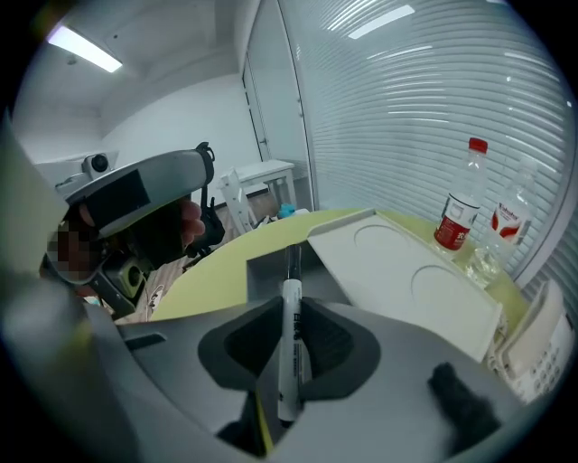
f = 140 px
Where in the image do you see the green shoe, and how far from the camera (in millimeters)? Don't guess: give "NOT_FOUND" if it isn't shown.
NOT_FOUND
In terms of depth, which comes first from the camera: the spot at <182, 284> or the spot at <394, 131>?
The spot at <182, 284>.
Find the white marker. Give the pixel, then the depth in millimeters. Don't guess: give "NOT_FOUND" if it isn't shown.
<290, 348>, 83 millimetres
